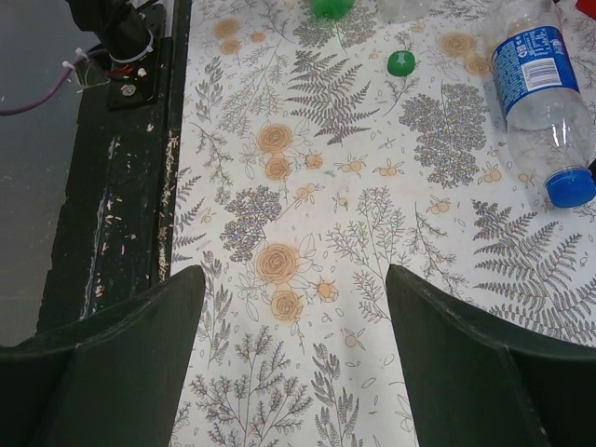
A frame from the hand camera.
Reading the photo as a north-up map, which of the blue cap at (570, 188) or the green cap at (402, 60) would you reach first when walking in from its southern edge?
the blue cap
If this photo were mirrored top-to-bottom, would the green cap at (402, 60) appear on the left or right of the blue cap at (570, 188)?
left
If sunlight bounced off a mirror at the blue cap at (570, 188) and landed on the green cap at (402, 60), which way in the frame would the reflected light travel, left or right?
left
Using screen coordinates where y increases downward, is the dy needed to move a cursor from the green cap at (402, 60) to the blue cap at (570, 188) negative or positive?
positive
